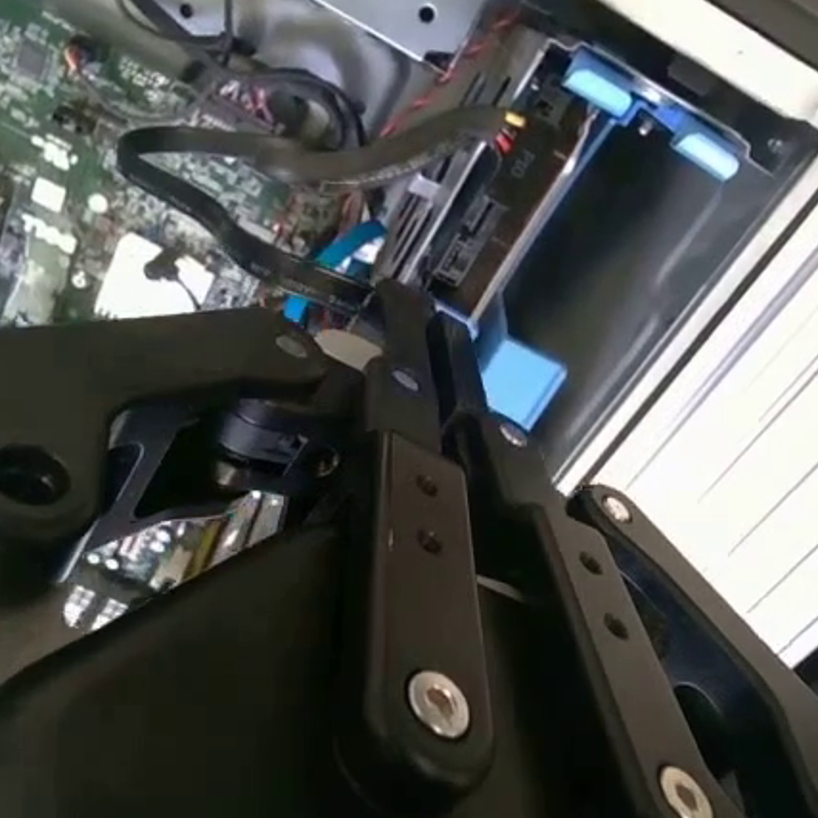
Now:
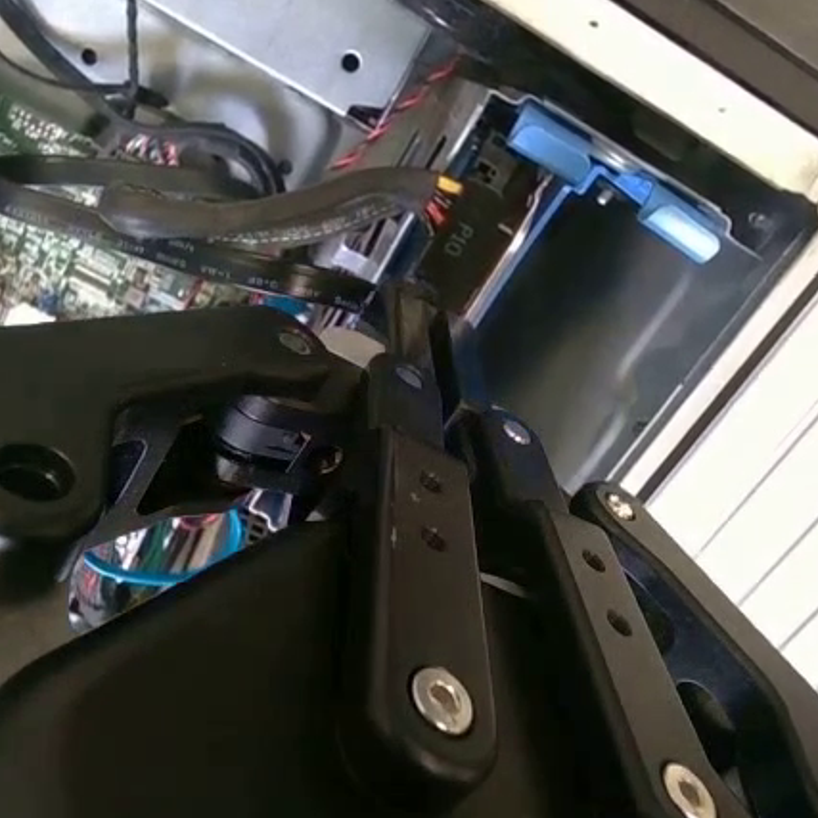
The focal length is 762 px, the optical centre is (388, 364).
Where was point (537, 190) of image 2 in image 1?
[586, 122]
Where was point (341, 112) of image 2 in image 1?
[418, 57]
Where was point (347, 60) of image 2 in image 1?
[424, 12]
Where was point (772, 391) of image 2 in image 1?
[806, 313]
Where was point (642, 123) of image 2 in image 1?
[675, 66]
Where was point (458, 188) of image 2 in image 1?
[522, 122]
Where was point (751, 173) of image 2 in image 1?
[764, 104]
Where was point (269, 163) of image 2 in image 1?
[347, 103]
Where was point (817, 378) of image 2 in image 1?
out of view
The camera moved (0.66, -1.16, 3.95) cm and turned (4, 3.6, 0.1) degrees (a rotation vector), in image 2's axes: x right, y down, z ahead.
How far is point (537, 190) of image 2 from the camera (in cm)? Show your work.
Match in image 1: (586, 122)
Lens distortion: small
Corrected for the turn = (586, 122) rotated by (-4, -3.6, -0.1) degrees = (532, 182)
Parallax in y = 182 - 190 = -8 px, too small to triangulate
Depth by eye ≈ 15.8 cm
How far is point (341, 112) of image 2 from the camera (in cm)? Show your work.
Match in image 1: (418, 57)
Lens distortion: small
Corrected for the turn = (418, 57) rotated by (-4, -3.6, -0.1) degrees = (369, 117)
Parallax in x = 369 - 341 = 28 px
Pixels from centre = 369 - 388 = -19 px
Depth = (focal length × move right - pixels from centre × move ahead) / parallax = (762 × 0.66 - (-19) × 3.95) / 28 = (502.92 - (-75.05)) / 28 = 577.97 / 28 = 20.6 cm
